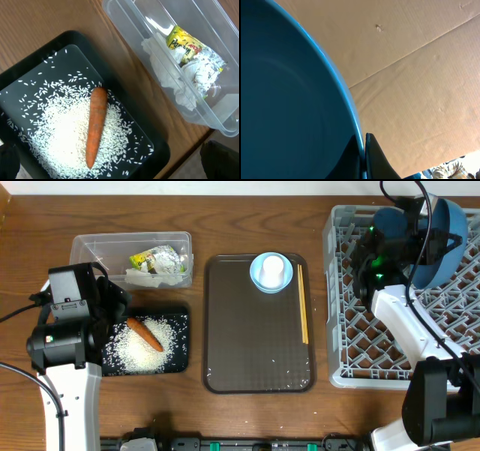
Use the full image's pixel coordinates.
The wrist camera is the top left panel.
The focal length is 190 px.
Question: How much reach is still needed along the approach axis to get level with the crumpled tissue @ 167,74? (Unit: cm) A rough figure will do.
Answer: 22 centimetres

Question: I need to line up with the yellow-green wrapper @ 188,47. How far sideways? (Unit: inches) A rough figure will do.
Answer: 6 inches right

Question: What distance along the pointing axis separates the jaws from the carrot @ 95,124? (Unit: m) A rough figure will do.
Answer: 0.18 metres

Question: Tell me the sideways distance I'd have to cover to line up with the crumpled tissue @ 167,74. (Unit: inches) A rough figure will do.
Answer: 4 inches right

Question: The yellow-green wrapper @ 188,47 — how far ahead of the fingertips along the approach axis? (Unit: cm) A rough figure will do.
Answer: 27 centimetres

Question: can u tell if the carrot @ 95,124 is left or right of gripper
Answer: left

